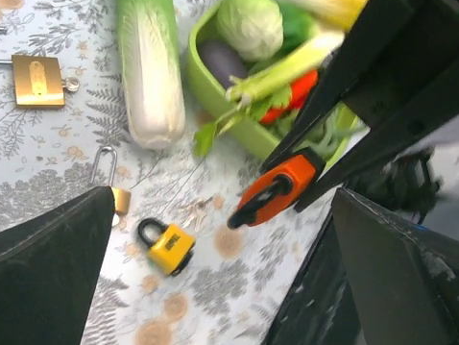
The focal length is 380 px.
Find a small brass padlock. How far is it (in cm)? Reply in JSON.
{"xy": [171, 252], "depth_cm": 41.7}
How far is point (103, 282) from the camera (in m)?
0.396
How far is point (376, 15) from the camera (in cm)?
17.9
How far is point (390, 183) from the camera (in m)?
0.591
